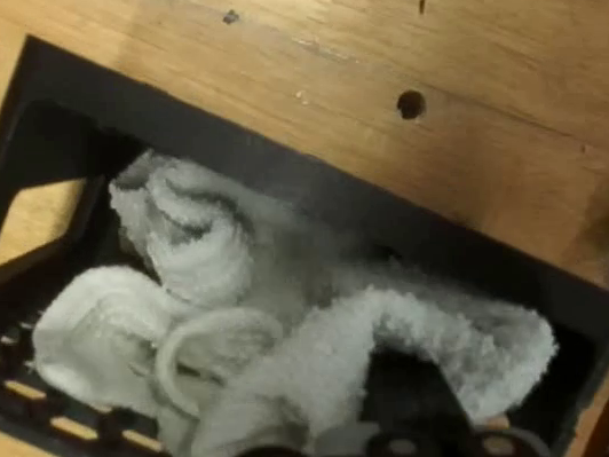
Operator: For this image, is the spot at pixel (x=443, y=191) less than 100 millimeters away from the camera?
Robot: No
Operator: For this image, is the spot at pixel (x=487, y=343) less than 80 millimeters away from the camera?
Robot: No
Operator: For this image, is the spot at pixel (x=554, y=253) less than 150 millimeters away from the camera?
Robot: No
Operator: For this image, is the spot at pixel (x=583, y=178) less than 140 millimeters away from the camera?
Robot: No
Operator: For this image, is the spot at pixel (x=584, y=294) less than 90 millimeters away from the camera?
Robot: No
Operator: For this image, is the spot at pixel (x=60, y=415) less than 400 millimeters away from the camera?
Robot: Yes
